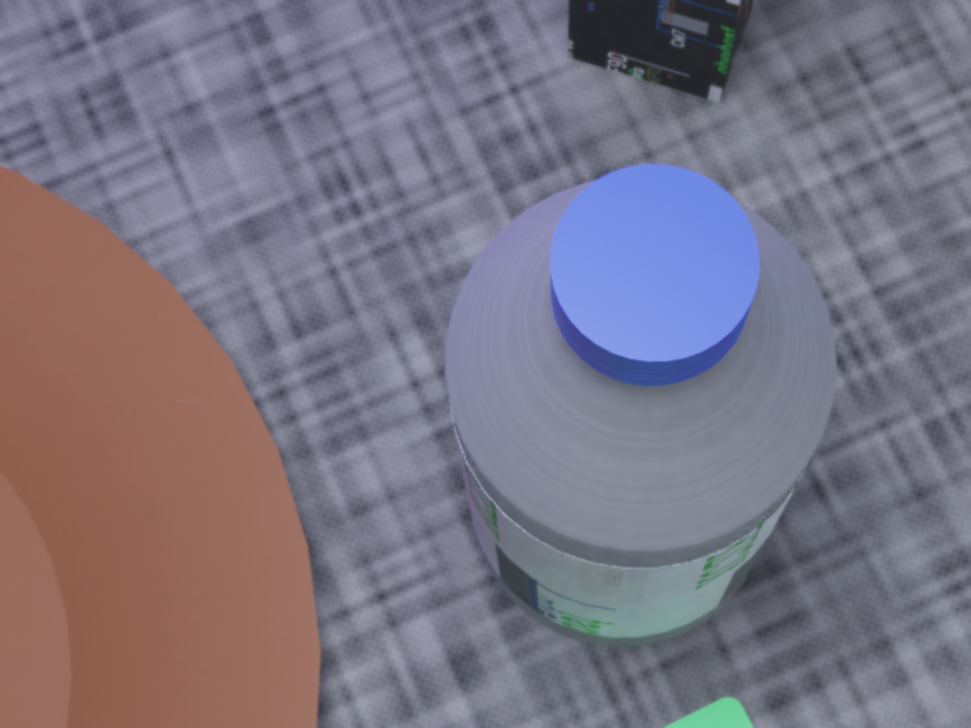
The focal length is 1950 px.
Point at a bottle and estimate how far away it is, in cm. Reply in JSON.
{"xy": [634, 400], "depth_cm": 29.6}
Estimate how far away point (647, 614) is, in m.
0.38
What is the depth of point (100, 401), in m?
0.43
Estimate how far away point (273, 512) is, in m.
0.42
